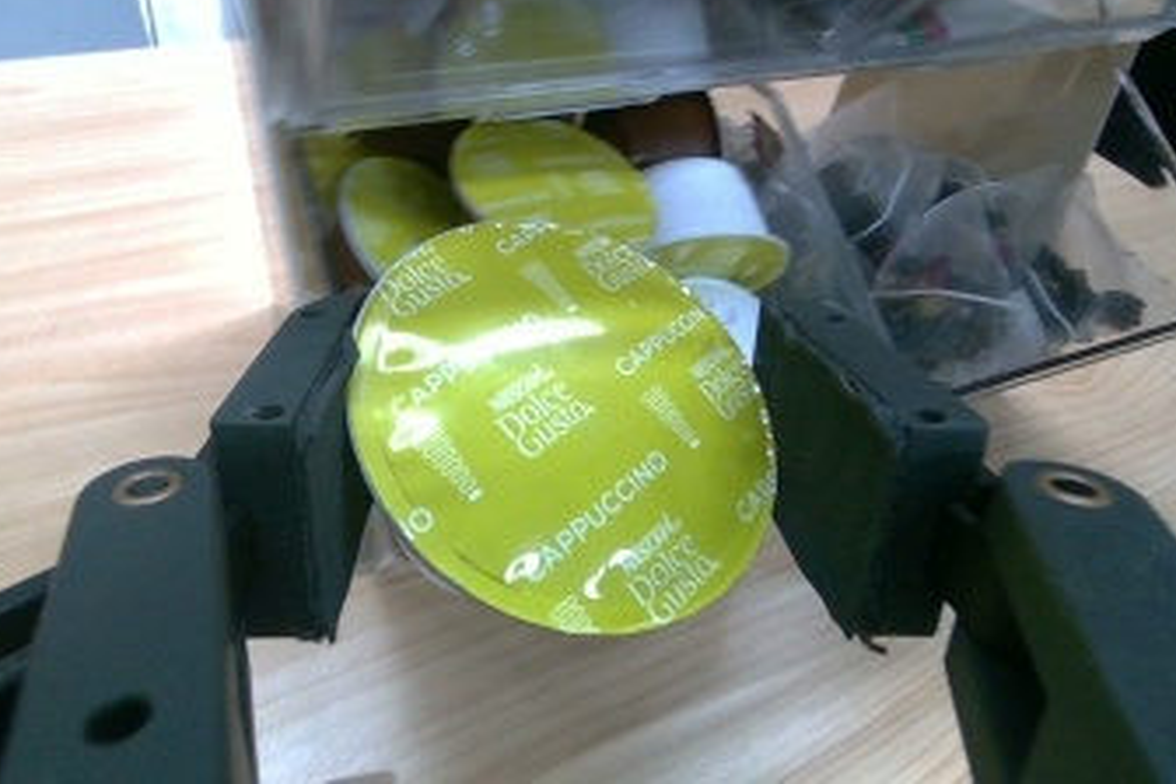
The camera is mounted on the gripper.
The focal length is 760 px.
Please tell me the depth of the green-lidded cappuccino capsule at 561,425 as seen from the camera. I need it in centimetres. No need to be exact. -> 8 cm
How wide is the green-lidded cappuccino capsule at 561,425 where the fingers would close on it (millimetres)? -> 43 mm
